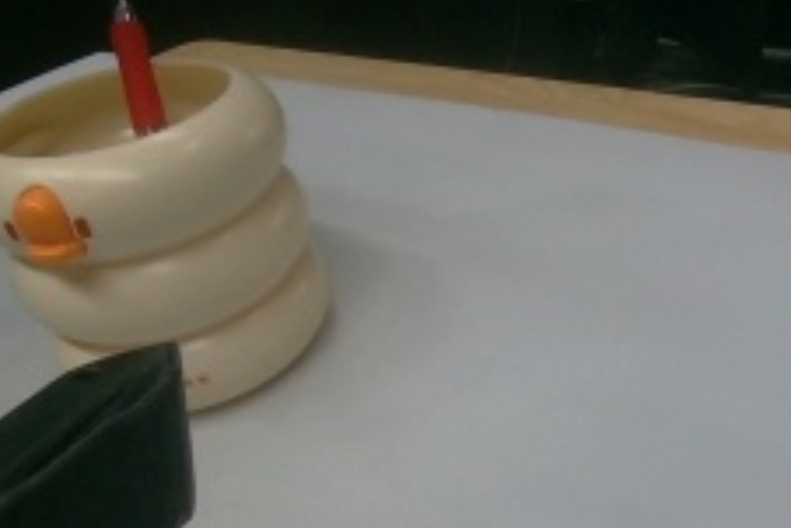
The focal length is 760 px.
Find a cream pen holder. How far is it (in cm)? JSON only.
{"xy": [152, 225], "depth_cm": 22.1}
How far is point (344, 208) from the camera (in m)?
0.38
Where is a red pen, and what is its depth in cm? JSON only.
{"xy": [131, 40], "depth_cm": 26.3}
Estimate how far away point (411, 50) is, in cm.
164.5
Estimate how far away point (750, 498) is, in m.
0.22
